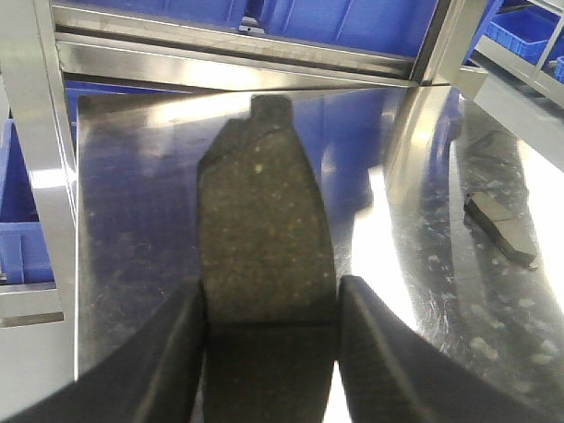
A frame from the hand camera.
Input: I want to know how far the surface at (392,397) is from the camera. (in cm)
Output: 7.7 centimetres
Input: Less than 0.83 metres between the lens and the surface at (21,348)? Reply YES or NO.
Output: NO
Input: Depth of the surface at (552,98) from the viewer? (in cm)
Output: 279.5 centimetres
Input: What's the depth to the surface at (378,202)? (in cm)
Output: 51.6 centimetres
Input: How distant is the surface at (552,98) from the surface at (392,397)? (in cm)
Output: 325.0 centimetres
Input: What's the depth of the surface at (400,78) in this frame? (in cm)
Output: 79.9 centimetres
